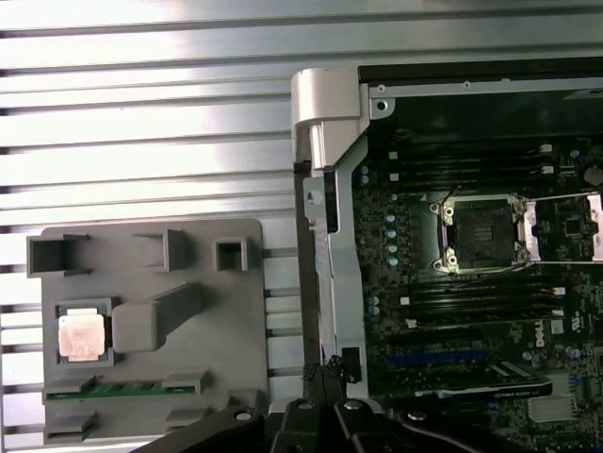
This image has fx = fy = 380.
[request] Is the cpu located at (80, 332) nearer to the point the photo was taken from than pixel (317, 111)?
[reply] Nope
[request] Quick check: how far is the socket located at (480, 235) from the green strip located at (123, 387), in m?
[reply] About 0.37 m
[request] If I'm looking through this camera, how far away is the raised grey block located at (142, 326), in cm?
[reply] About 23 cm
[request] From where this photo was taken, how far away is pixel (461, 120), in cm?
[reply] About 28 cm
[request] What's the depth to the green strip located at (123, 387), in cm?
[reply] About 35 cm
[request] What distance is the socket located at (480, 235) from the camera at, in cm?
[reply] About 36 cm
